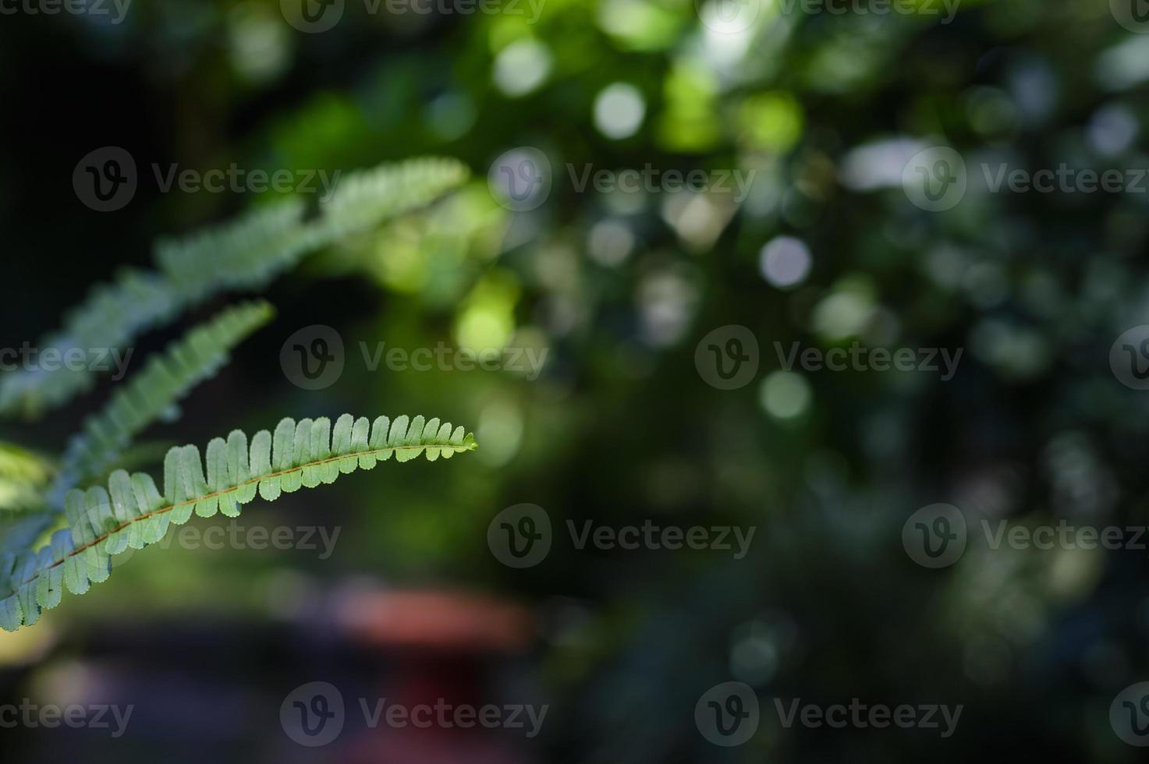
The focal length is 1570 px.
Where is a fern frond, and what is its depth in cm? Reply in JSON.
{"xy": [157, 390], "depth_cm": 85.0}
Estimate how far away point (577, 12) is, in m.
1.14
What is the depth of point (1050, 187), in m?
1.17
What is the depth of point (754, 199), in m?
1.11
